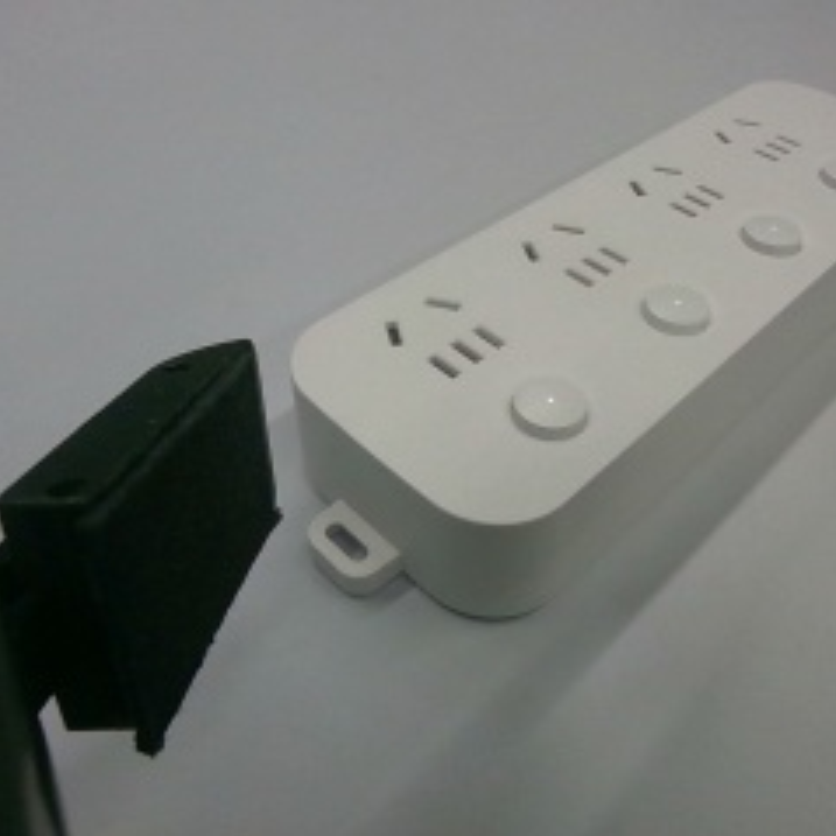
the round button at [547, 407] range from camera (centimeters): 14.4
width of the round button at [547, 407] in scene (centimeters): 1.4
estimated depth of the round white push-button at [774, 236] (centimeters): 18.7
